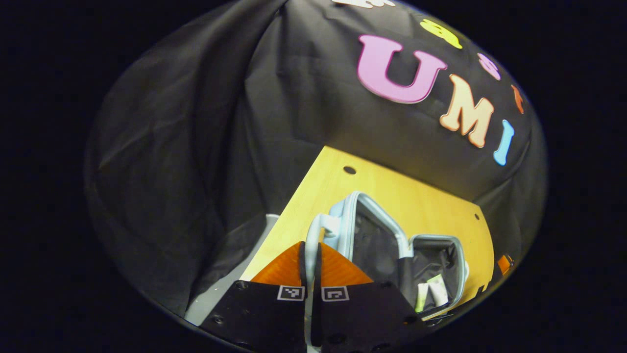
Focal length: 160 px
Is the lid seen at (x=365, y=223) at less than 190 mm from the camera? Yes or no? no
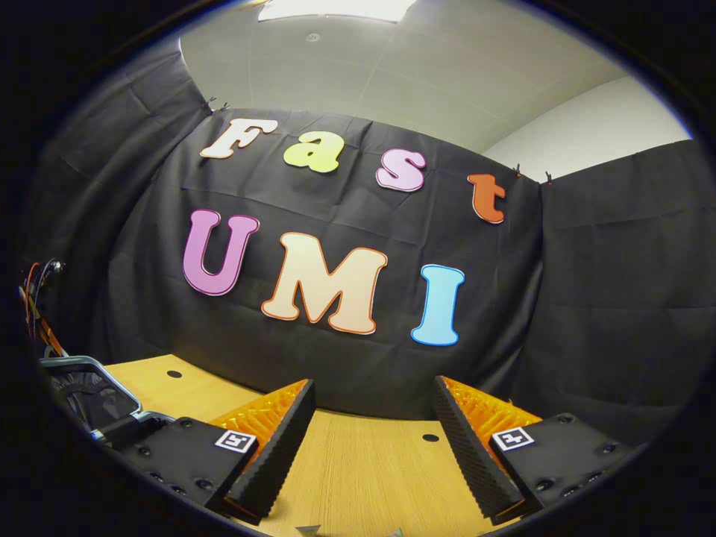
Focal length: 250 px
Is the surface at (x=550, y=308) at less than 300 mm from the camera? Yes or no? no
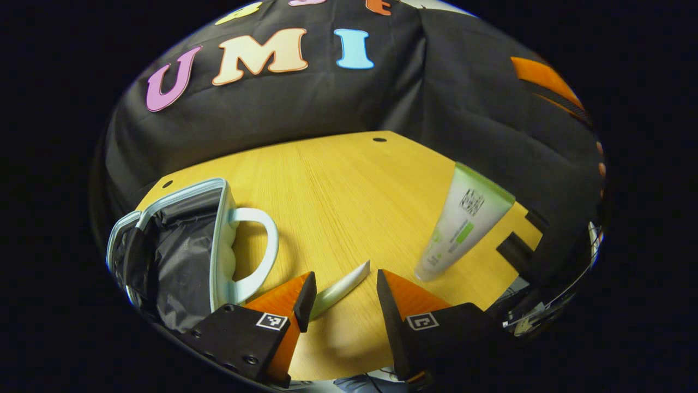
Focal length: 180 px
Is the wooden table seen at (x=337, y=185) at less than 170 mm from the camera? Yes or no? no
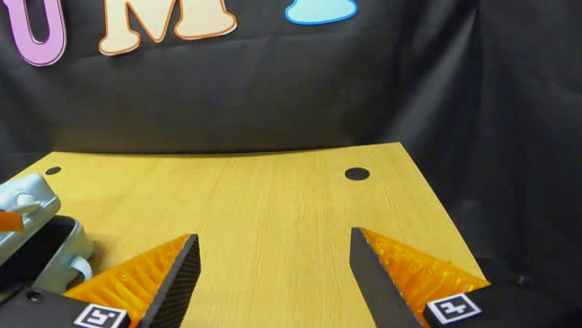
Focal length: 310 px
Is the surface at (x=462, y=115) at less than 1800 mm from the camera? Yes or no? yes
